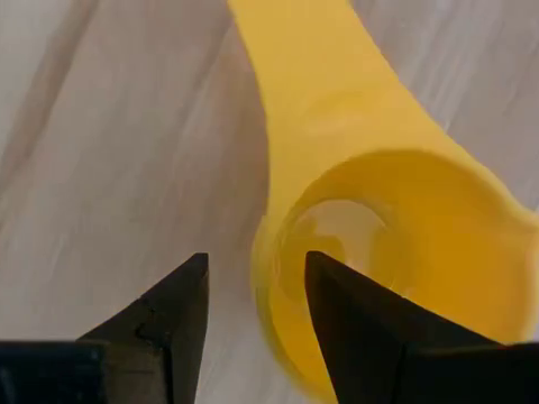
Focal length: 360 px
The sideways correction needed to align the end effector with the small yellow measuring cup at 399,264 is 5.4 cm to the right.
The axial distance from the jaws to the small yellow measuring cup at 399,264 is 1.8 cm.
